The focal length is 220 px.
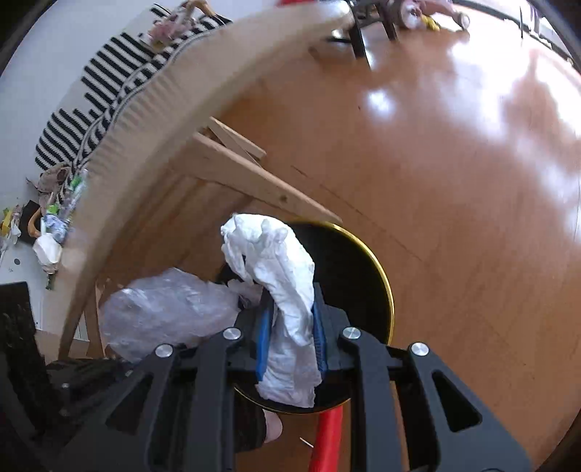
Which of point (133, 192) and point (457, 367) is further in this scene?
point (457, 367)

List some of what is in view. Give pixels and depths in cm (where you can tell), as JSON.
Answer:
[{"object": "black bin", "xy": [378, 276]}, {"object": "wooden tabletop", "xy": [203, 62]}, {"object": "crumpled white paper tissue", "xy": [281, 287], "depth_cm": 11.0}]

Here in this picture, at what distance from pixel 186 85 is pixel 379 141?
57.8cm

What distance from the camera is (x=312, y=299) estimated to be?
107mm

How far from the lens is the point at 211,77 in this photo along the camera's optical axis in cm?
16.0

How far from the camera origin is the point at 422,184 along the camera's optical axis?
50.6 cm

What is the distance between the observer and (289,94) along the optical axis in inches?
33.12

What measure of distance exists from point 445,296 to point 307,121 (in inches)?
27.79

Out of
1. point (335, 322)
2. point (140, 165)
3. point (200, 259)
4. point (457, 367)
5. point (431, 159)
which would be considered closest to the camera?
point (335, 322)

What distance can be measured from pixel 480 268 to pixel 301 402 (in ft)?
1.733

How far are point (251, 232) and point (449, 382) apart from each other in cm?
11.5

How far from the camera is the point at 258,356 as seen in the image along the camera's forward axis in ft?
0.228

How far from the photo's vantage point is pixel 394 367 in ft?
0.208

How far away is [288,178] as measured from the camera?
0.664m

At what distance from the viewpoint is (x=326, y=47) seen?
0.909m

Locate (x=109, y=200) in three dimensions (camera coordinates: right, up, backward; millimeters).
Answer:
(-174, 36, -159)

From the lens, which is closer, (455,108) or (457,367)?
(457,367)

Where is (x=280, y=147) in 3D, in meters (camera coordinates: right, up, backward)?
(-0.037, 0.311, -0.725)
